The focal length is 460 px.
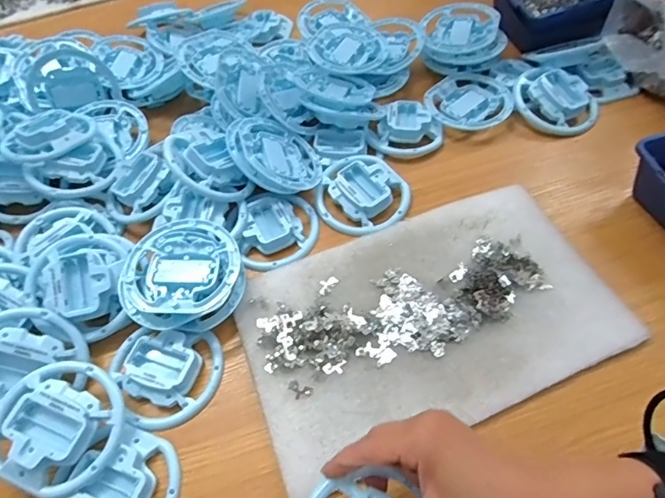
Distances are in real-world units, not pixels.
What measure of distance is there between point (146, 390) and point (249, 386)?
8.9 centimetres

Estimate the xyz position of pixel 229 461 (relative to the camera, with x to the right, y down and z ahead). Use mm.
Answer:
(-85, 175, 374)

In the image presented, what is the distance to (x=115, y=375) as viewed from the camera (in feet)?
1.360

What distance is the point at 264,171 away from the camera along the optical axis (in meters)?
0.481

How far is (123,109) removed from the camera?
0.578m

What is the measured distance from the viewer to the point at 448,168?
0.549 metres

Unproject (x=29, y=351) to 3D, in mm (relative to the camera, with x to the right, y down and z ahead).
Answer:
(-260, 88, 386)

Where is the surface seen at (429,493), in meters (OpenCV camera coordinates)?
(0.057, 0.143, 0.271)

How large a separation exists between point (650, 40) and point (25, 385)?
30.77 inches

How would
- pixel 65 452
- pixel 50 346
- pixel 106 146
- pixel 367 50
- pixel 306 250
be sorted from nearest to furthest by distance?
pixel 65 452 → pixel 50 346 → pixel 306 250 → pixel 106 146 → pixel 367 50

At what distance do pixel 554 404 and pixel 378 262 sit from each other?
0.196 metres

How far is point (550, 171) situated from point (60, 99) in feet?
1.963

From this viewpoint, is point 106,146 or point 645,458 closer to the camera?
point 645,458

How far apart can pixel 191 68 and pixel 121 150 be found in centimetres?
13.6

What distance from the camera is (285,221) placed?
49.2 centimetres

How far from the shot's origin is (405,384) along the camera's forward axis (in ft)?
1.307

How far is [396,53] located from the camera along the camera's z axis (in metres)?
0.618

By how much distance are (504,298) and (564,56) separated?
346mm

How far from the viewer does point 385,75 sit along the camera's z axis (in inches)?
23.84

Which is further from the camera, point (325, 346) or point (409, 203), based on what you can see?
point (409, 203)

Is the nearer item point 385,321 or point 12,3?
point 385,321

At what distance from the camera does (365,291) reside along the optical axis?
0.451 metres

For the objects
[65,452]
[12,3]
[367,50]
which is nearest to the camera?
[65,452]
